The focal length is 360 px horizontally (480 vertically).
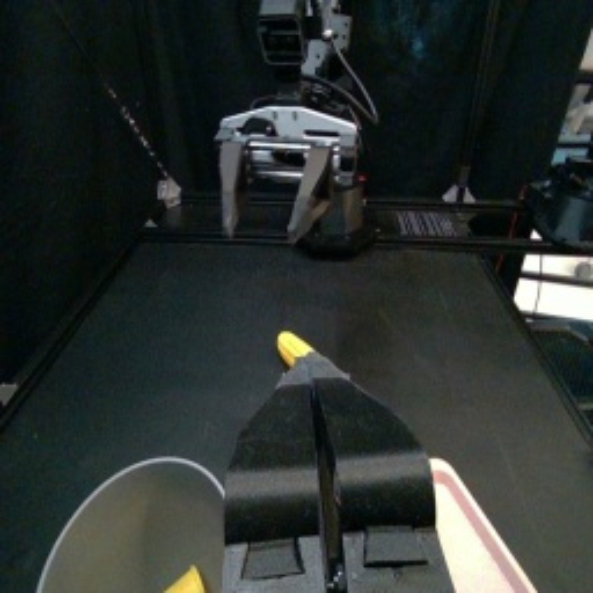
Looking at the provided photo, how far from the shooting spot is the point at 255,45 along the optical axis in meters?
0.875

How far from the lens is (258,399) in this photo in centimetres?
47.7
